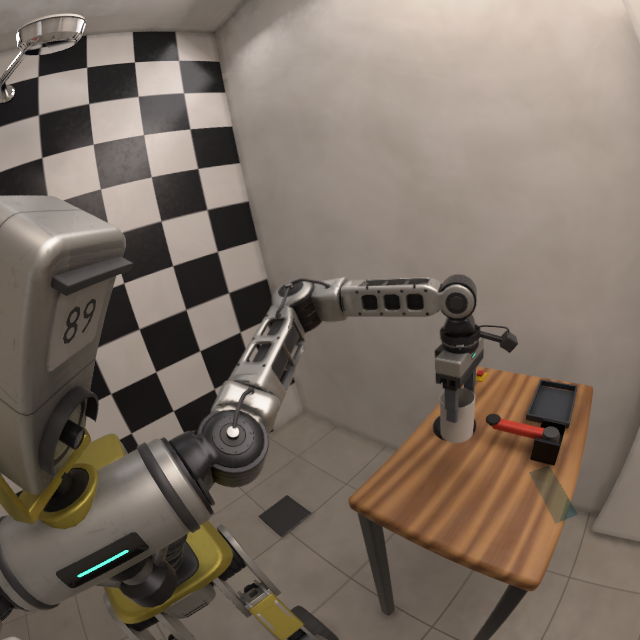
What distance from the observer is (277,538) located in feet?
4.185

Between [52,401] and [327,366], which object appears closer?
[52,401]

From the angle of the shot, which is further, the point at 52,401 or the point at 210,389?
the point at 210,389

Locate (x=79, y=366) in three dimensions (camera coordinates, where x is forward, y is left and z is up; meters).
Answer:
(0.228, 0.213, -0.041)

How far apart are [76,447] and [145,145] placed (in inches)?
66.40

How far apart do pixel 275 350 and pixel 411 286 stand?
0.230 m

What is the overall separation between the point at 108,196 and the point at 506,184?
1706 millimetres

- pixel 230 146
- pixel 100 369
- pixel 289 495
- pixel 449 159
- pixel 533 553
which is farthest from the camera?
pixel 230 146

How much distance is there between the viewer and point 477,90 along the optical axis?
75.3 cm

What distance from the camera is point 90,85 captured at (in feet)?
3.473

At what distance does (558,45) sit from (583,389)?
0.998 meters

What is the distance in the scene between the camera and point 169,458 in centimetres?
31.0

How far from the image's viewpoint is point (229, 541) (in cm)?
54.0

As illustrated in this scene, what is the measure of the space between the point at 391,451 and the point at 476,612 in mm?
1047

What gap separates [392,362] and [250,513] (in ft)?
3.531

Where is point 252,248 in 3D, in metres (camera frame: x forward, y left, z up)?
(1.897, 0.410, 0.435)

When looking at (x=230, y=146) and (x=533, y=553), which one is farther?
(x=230, y=146)

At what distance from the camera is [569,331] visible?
83.8 centimetres

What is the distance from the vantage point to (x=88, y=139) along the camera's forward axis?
114.0cm

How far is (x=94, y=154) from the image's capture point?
1182 mm

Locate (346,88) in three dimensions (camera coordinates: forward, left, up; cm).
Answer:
(107.7, -10.8, 94.4)

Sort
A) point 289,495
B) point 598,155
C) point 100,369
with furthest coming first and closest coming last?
point 289,495
point 100,369
point 598,155

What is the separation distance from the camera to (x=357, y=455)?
5.720 feet
